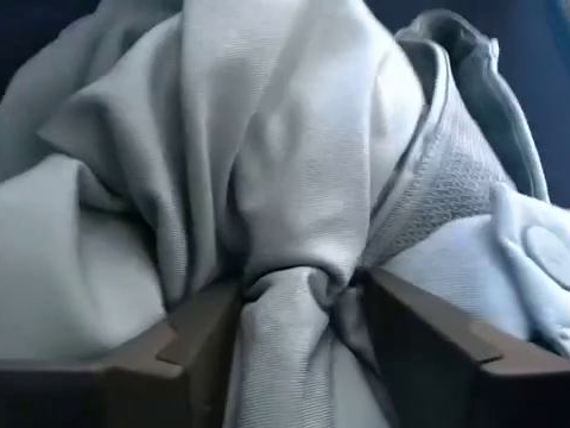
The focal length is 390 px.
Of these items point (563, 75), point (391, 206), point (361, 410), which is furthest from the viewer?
point (563, 75)

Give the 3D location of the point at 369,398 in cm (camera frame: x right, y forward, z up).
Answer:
(1.9, 8.9, -4.2)

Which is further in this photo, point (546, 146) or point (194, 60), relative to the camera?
point (546, 146)

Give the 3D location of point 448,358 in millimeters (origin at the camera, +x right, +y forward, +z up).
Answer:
(27, 66, -24)

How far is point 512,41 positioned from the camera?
257 millimetres

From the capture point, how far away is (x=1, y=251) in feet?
0.256

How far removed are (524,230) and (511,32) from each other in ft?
0.693

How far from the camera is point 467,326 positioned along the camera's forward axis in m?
0.070

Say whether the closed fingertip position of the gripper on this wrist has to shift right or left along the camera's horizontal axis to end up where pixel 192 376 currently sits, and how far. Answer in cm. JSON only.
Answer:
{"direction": "left", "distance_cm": 1.9}

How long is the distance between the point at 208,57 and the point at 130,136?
28 mm

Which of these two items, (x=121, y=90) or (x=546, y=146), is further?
(x=546, y=146)

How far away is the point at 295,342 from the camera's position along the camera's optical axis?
8.2cm

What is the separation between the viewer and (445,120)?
11.6 centimetres

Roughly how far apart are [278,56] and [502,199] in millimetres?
72

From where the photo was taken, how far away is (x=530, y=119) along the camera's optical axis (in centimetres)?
26.5

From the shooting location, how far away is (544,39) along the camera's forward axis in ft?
0.819

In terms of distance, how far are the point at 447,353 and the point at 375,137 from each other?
0.061 metres

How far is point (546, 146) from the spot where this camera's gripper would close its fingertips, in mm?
240

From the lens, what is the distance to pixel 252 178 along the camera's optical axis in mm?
97

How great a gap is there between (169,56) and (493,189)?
3.84 inches

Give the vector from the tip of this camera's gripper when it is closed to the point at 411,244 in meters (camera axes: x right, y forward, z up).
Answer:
(0.032, 0.001, 0.011)

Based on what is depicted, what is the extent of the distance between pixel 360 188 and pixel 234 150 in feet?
0.109

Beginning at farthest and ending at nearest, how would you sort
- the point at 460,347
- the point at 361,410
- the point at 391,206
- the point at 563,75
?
the point at 563,75 > the point at 391,206 > the point at 361,410 > the point at 460,347

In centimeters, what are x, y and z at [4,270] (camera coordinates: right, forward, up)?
(-5.9, 7.7, -1.2)

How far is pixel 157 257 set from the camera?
9.6 cm

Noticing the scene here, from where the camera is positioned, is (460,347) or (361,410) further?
(361,410)

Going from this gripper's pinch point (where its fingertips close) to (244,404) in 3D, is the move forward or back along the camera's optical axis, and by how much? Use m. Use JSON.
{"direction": "back", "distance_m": 0.031}
